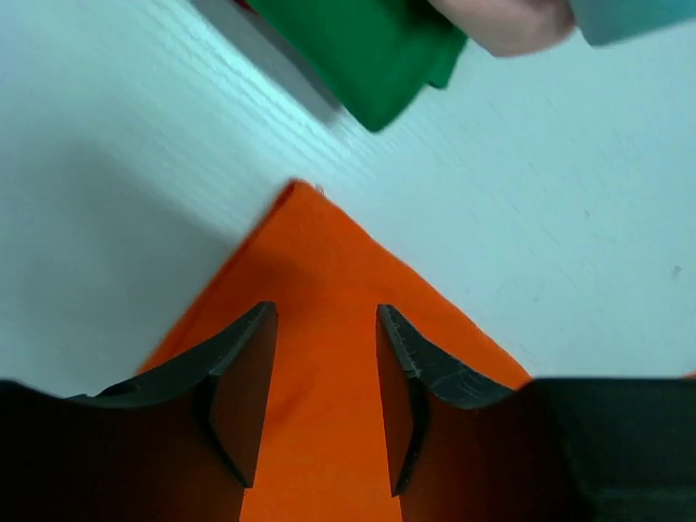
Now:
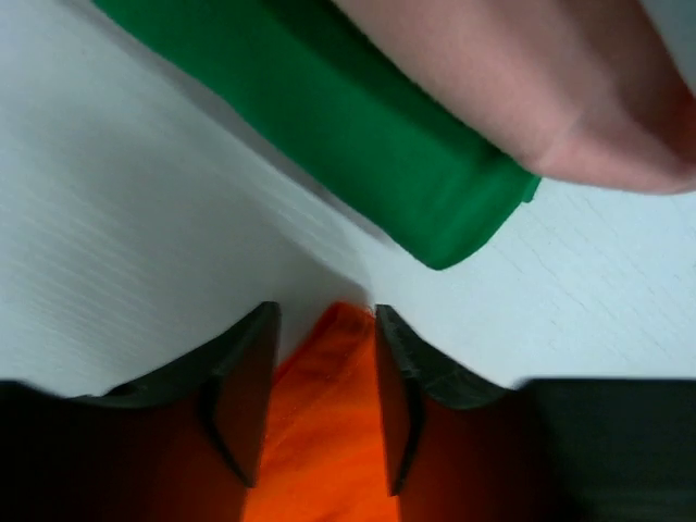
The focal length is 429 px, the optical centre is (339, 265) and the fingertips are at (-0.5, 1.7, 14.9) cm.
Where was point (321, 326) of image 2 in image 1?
[278, 200]
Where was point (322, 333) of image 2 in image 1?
[279, 207]
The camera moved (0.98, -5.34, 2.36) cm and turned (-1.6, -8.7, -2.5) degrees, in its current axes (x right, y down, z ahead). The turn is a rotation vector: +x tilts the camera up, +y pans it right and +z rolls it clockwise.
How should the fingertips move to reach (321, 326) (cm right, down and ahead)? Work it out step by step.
Match in image 1: (278, 200)
Lens distortion: small
With the camera's turn undone = (278, 200) rotated by (1.6, 8.7, 2.5) degrees = (347, 187)
Parallax in y = 187 - 326 = -139 px
Pixels from centre = 187 - 265 = -78 px
Depth = (focal length * move down - pixels from centre * move ahead) / parallax = (429 * (-5.34) - (-78) * 2.36) / (-139) = (-2290.86 - (-184.08)) / (-139) = -2106.78 / (-139) = 15.2 cm
Right of the camera = (x - centre x) * depth / focal length = (321 - 339) * 15.2 / 429 = -0.6 cm
Down from the camera = (y - centre y) * depth / focal length = (326 - 265) * 15.2 / 429 = 2.2 cm
Offset = (right, down, depth) - fingertips = (-0.6, 2.2, 15.2) - (-0.5, 1.7, 14.9) = (-0.1, 0.5, 0.3) cm
Between the fingers? yes
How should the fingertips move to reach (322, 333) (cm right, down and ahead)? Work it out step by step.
Match in image 1: (279, 207)
Lens distortion: small
With the camera's turn undone = (279, 207) rotated by (1.6, 8.7, 2.5) degrees = (347, 194)
Parallax in y = 194 - 333 = -139 px
Pixels from centre = 194 - 265 = -71 px
Depth = (focal length * move down - pixels from centre * move ahead) / parallax = (429 * (-5.34) - (-71) * 2.36) / (-139) = (-2290.86 - (-167.56)) / (-139) = -2123.3 / (-139) = 15.3 cm
Right of the camera = (x - centre x) * depth / focal length = (322 - 339) * 15.3 / 429 = -0.6 cm
Down from the camera = (y - centre y) * depth / focal length = (333 - 265) * 15.3 / 429 = 2.4 cm
Offset = (right, down, depth) - fingertips = (-0.6, 2.4, 15.3) - (-0.5, 1.7, 14.9) = (-0.1, 0.7, 0.4) cm
Between the fingers? yes
